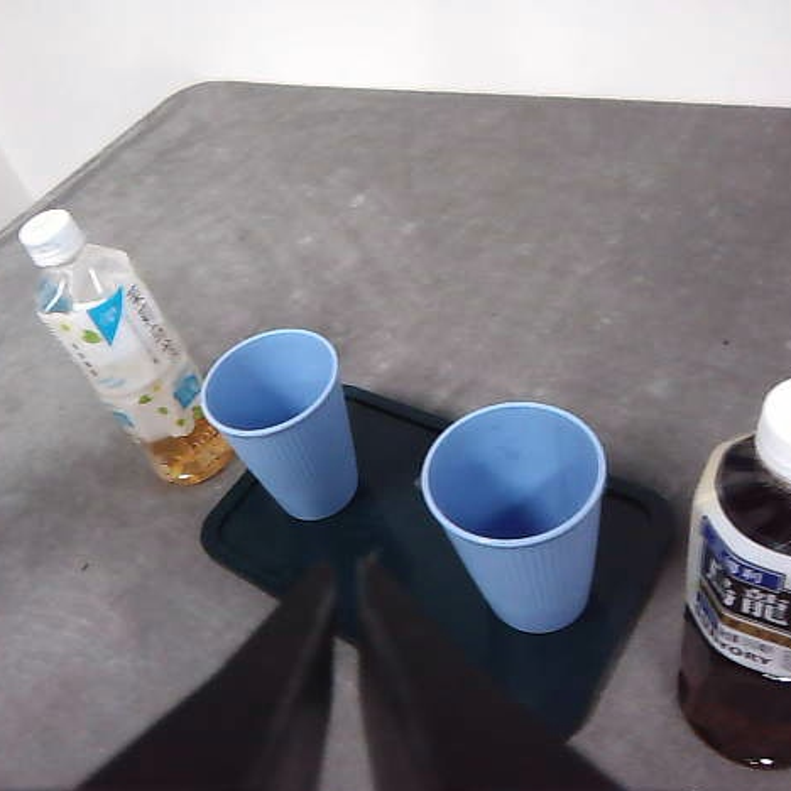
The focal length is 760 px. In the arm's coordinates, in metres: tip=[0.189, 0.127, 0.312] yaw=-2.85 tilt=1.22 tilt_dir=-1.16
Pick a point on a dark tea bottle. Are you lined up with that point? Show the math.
Dark tea bottle: at (778, 561)
Spot straight below the gripper: below the image
Error right in the image ≈ 0.100 m
Error up in the image ≈ 0.070 m
Image right, in the arm's axes = (cos(yaw), sin(yaw)) = (cos(-2.85), sin(-2.85)) = (-0.958, -0.287)
Image up, in the arm's axes = (-sin(yaw), cos(yaw)) = (0.287, -0.958)
Move = error right * image right + error up * image up = 0.100 * (-0.958, -0.287) + 0.070 * (0.287, -0.958) = (-0.076, -0.096) m
Target = tip + move = (0.189, 0.127) + (-0.076, -0.096) = (0.113, 0.031) m
Length of the move = sqrt((-0.076)^2 + (-0.096)^2) = 0.122 m
Lined up (within 0.02 m)? 0.122 >= 0.02, so no
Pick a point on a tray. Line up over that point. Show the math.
Tray: at (556, 671)
Spot straight below the gripper: below the image
Error right in the image ≈ 0.028 m
Error up in the image ≈ 0.123 m
Image right, in the arm's axes = (cos(yaw), sin(yaw)) = (cos(-2.85), sin(-2.85)) = (-0.958, -0.287)
Image up, in the arm's axes = (-sin(yaw), cos(yaw)) = (0.287, -0.958)
Move = error right * image right + error up * image up = 0.028 * (-0.958, -0.287) + 0.123 * (0.287, -0.958) = (0.008, -0.126) m
Target = tip + move = (0.189, 0.127) + (0.008, -0.126) = (0.197, 0.001) m
Length of the move = sqrt(0.008^2 + (-0.126)^2) = 0.126 m
Already lined up (within 0.02 m)? 0.126 >= 0.02, so no
